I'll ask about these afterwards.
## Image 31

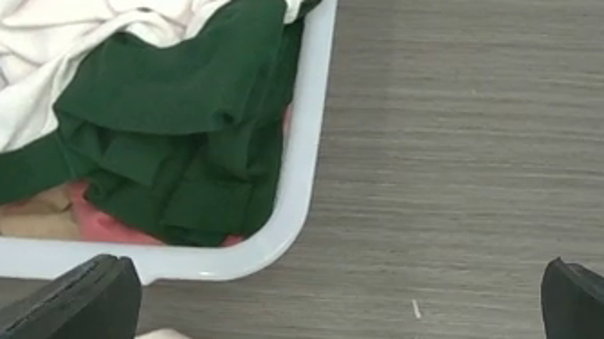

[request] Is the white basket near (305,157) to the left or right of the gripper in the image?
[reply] Left
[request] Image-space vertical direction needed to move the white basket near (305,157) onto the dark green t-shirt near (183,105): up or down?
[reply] Up
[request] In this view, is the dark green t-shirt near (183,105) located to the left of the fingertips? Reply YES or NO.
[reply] YES
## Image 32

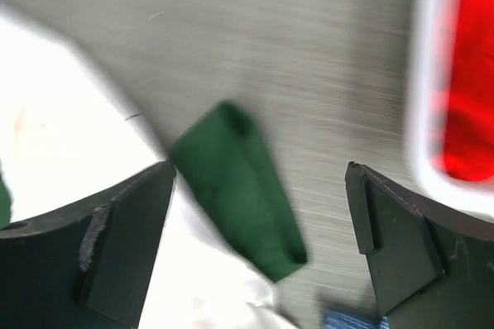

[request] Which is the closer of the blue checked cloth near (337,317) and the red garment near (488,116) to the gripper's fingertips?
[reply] The red garment
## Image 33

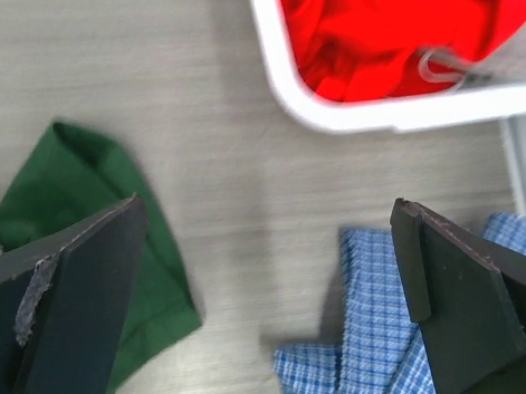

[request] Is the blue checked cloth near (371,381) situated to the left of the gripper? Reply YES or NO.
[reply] NO
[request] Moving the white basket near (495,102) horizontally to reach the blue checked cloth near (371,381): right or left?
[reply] Left
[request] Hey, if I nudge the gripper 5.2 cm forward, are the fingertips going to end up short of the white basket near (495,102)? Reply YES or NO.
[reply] YES
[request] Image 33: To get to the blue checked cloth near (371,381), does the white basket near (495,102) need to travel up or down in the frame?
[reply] Down
